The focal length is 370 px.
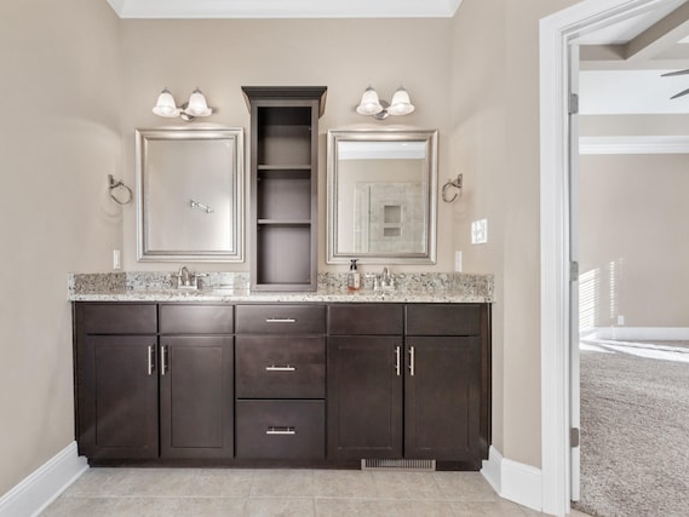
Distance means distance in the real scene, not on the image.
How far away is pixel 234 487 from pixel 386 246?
5.35 ft

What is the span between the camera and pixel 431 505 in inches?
69.0

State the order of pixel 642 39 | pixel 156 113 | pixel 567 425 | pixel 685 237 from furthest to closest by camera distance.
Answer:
pixel 685 237
pixel 642 39
pixel 156 113
pixel 567 425

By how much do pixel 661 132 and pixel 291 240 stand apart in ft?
16.7

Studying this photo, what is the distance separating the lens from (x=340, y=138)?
2479mm

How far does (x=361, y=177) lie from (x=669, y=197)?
5.02m

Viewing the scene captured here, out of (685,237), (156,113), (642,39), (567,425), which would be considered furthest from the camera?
(685,237)

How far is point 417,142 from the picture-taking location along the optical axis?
2.50 meters

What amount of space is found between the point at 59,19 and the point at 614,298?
6.37m

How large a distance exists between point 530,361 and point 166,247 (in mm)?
2229

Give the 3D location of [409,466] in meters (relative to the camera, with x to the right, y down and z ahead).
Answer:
(0.35, 1.13, 2.03)

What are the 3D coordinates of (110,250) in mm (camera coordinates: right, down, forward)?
(-1483, -55, 2280)

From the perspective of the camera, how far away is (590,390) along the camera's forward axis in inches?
126

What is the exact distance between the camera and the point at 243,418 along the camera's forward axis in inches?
75.8

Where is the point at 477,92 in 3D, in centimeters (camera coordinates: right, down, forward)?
(75, -94, 214)

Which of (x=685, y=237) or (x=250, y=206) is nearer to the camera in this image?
(x=250, y=206)

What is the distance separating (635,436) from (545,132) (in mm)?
2028

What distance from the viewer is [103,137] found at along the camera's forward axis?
7.24 feet

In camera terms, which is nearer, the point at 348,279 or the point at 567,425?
the point at 567,425

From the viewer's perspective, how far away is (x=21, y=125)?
5.15 ft

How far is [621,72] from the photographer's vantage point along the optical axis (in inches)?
143

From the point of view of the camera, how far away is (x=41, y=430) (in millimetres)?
1668

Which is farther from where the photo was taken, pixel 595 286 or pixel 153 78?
pixel 595 286
